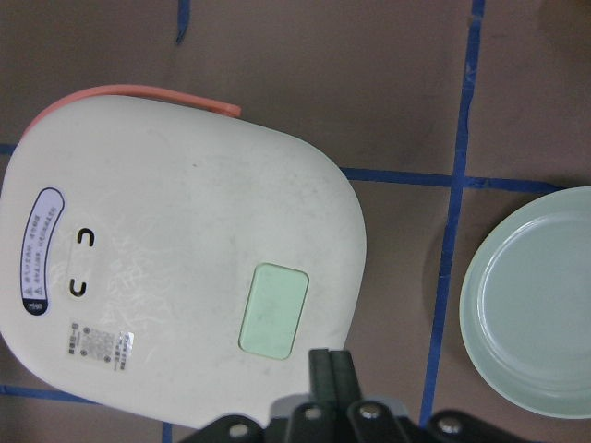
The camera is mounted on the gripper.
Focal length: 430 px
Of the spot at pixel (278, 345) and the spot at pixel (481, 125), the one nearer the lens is the spot at pixel (278, 345).
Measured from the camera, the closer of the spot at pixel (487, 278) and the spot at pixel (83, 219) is the spot at pixel (83, 219).
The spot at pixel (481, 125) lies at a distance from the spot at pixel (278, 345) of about 27cm.
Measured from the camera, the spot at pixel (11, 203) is 20cm away.
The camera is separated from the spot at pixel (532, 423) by 40cm.
